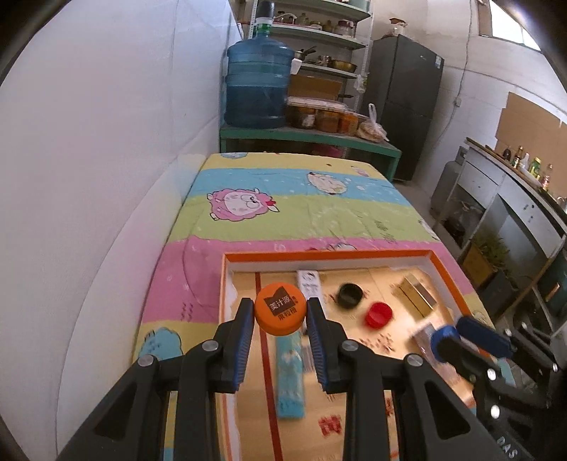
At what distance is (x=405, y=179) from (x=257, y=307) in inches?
92.54

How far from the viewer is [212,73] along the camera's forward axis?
1.530ft

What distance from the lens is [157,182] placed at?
0.846 ft

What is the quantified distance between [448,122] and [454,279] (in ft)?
6.900

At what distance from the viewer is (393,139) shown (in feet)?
5.297

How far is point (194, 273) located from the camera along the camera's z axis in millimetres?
244

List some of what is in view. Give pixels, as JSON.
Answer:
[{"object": "window", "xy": [510, 21]}]

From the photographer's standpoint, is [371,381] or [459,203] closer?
[371,381]

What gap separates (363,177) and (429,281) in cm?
34.7

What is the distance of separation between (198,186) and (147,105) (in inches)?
8.89

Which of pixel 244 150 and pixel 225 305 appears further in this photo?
pixel 244 150

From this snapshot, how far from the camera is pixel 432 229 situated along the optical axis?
1307 mm

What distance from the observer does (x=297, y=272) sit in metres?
0.247

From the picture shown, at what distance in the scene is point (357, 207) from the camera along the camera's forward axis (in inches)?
15.71

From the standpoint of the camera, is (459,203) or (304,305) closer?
(304,305)

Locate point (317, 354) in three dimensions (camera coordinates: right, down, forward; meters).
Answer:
(0.016, 0.047, 0.087)

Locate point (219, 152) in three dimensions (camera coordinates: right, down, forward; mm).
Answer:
(-243, -377, 785)

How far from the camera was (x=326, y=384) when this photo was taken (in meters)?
0.066
